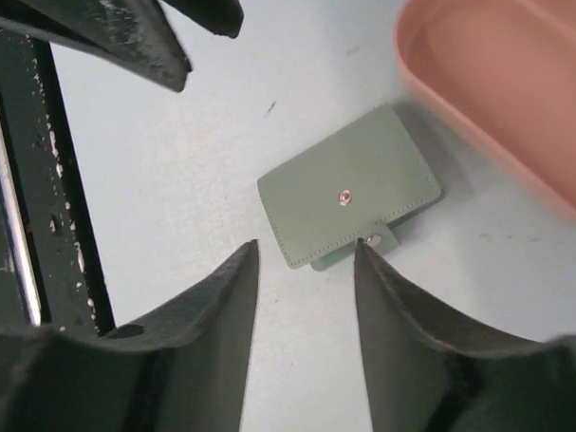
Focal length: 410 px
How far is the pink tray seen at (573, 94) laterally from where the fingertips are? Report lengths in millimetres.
Right 170 mm.
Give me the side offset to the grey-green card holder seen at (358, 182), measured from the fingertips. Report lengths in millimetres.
Right 32 mm.
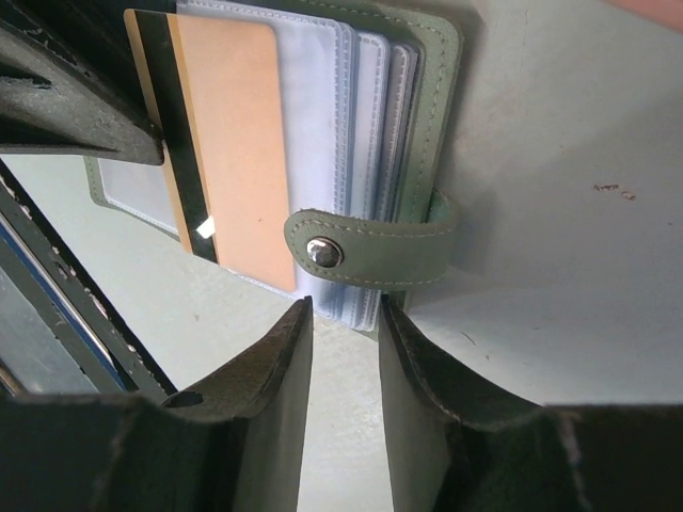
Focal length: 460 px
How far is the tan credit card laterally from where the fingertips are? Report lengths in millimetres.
Left 38 mm.
